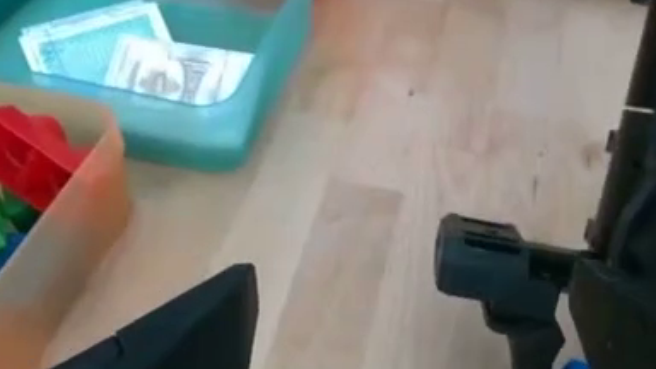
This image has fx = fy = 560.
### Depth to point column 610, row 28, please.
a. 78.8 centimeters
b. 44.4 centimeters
b

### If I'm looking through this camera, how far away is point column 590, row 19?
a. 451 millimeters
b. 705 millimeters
a

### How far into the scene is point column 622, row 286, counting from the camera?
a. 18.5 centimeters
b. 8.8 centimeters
b

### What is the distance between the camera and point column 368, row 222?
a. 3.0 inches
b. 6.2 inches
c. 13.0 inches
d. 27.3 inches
c

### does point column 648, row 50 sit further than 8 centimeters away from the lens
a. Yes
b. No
a

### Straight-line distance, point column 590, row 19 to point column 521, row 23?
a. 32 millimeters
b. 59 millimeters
b

